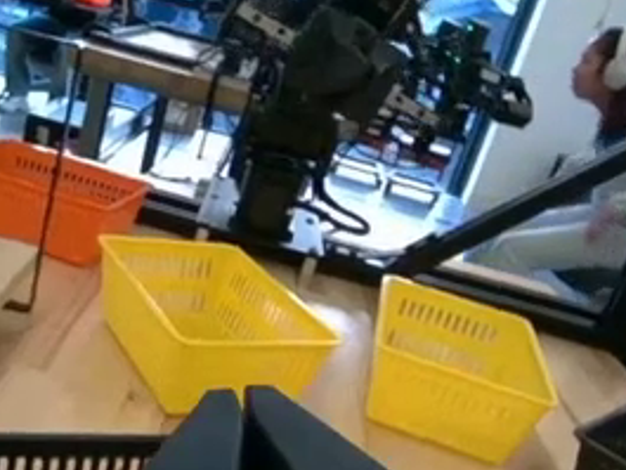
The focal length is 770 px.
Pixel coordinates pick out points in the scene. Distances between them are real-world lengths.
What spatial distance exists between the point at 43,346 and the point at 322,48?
0.293 m

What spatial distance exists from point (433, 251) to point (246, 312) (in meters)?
0.292

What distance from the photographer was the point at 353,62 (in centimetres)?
56.4

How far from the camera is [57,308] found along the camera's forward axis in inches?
20.36

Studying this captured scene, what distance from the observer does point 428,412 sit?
0.497m

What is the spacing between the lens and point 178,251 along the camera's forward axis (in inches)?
21.77

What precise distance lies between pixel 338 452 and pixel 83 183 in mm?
624

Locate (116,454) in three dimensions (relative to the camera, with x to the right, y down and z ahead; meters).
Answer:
(-0.081, 0.091, 0.304)

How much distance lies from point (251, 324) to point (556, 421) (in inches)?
9.64

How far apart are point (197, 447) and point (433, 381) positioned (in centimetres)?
42.0

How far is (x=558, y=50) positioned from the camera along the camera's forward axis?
2.997 metres

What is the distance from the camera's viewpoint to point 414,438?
507mm

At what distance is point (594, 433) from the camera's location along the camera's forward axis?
48.8cm

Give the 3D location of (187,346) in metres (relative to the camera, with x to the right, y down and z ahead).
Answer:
(-0.068, 0.060, 0.404)

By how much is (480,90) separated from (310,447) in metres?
0.594

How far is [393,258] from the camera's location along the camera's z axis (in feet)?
2.586

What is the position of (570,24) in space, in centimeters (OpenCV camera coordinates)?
(88.5, -73.7, 297.8)

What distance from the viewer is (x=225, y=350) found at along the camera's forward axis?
0.418 metres
